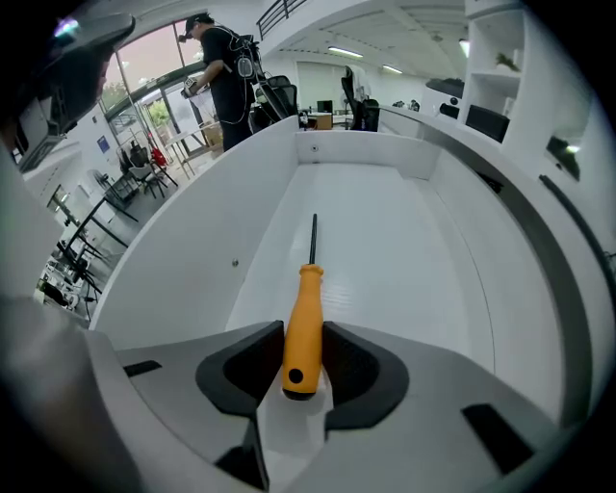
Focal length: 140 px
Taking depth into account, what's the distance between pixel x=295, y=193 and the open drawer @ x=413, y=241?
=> Approx. 17.2 cm
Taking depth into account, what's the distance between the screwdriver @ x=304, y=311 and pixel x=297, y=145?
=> Approx. 29.2 cm
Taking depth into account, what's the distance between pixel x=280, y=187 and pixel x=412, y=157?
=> Approx. 25.6 cm
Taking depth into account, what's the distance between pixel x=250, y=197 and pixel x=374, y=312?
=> Approx. 15.4 cm
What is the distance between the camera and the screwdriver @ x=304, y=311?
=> Approx. 10.2 cm
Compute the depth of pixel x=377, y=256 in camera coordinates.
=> Approx. 13.5 cm
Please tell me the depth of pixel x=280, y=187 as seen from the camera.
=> Approx. 20.1 cm
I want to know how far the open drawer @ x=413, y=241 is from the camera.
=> Approx. 14.1 cm
